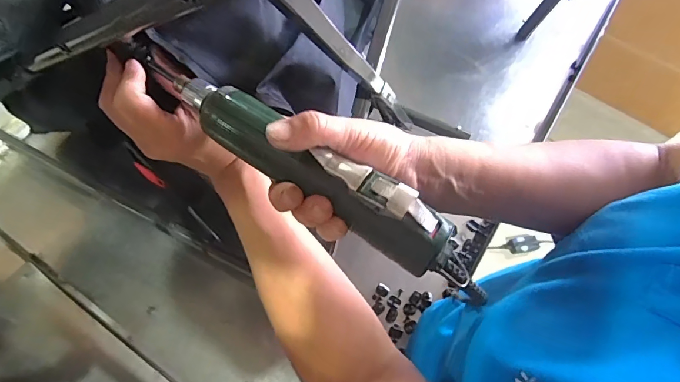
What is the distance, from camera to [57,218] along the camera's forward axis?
0.662 meters

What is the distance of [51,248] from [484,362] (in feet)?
2.160

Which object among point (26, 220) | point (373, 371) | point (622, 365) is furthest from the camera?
point (26, 220)

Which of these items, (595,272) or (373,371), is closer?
(595,272)

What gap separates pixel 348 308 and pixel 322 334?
0.031m

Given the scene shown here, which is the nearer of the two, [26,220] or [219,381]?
[219,381]

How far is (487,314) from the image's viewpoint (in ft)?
0.905

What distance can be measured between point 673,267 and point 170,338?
57.1cm

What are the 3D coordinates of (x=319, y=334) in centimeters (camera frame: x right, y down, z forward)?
(-1.5, 10.7, 30.2)

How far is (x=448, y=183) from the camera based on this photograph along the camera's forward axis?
0.278 meters

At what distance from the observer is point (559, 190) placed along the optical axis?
30.3cm

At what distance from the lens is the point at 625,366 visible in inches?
7.10

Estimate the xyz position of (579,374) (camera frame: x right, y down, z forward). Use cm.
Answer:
(11.1, 8.5, 18.7)

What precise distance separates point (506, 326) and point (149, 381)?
47.8 cm

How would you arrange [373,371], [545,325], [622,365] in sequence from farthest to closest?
1. [373,371]
2. [545,325]
3. [622,365]

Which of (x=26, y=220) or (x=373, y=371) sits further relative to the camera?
(x=26, y=220)

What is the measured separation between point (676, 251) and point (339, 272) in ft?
0.725

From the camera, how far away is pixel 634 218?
25.3 cm

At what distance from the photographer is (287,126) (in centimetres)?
23.0

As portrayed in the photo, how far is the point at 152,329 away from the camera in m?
0.572

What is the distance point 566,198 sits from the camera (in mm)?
305

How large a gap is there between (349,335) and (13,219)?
0.638m

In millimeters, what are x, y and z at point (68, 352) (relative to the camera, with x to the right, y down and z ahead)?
(-348, 208, 516)
